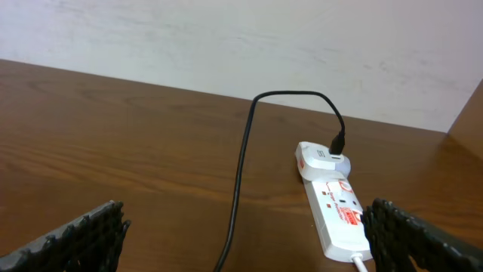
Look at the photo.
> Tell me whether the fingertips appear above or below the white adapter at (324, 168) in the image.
below
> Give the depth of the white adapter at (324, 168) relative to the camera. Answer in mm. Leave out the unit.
335
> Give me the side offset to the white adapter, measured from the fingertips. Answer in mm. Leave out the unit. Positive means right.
116
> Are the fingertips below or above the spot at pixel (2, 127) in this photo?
below
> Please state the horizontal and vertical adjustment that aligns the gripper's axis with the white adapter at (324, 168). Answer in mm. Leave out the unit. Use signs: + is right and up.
(116, -111)
